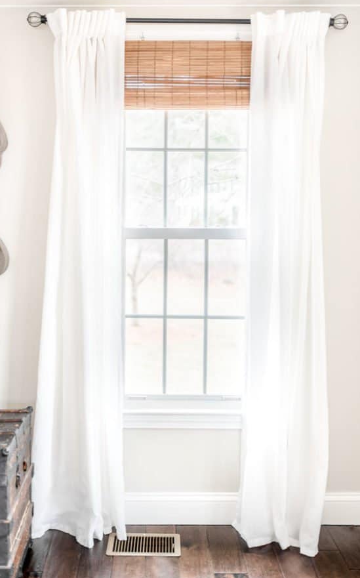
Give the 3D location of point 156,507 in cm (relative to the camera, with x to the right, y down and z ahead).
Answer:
(-12, 107, 282)

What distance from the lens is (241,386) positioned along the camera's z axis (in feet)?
9.46

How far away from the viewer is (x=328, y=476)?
284cm

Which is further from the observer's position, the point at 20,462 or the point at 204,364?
the point at 204,364

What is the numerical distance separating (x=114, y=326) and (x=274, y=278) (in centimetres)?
76

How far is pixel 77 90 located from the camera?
99.6 inches

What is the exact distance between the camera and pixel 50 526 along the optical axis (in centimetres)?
273

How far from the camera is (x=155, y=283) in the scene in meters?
2.84

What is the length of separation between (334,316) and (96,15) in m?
1.77

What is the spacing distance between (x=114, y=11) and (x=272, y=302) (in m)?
1.48

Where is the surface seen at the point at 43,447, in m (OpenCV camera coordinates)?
(-0.62, 0.72, 2.63)

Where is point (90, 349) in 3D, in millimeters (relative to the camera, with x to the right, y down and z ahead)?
(-406, 272, 2591)

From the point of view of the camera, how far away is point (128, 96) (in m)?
2.60

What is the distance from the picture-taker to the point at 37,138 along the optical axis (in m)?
2.67

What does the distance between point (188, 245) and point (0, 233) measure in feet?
2.95

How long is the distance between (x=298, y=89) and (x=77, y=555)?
90.3 inches

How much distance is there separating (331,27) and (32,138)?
1483 millimetres

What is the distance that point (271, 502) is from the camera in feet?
8.79

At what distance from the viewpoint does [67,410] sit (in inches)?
104
